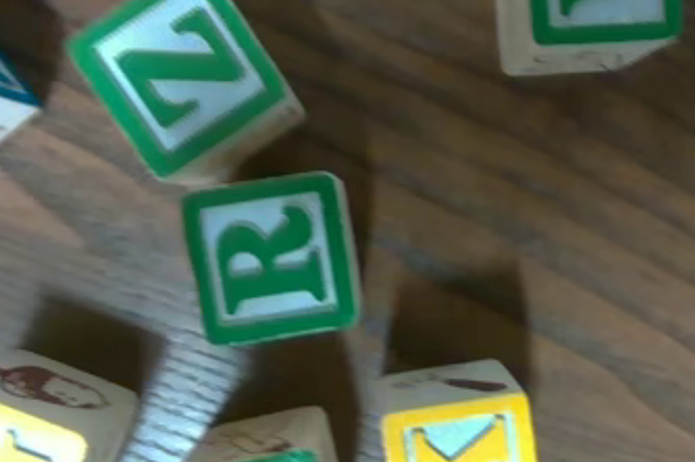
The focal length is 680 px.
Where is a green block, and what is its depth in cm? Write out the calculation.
Pixel: (269, 229)
Endpoints: (193, 271), (352, 246)
Span in the image = √((352 - 193)² + (271 - 246)²) = 161 px
Real span ≈ 3.0 cm
Depth = focal length × real span / span in the image = 680 × 3.0 / 161 = 12.7 cm
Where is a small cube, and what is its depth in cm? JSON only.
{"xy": [458, 431], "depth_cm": 13.5}
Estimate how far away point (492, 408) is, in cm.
13.6
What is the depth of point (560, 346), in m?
0.17
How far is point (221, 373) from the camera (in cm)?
16.0
